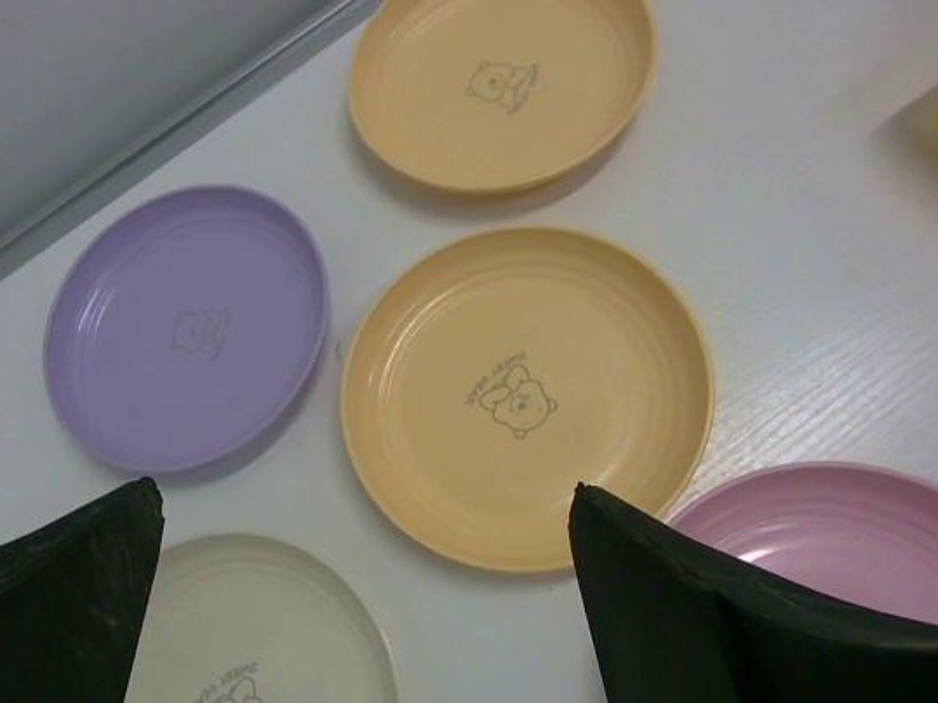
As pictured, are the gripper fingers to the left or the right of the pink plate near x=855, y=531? left
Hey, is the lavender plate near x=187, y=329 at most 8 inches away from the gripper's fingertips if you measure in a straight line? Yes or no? no
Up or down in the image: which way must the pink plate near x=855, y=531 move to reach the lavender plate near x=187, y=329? up
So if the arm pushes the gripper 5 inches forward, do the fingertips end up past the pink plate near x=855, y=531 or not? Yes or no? yes
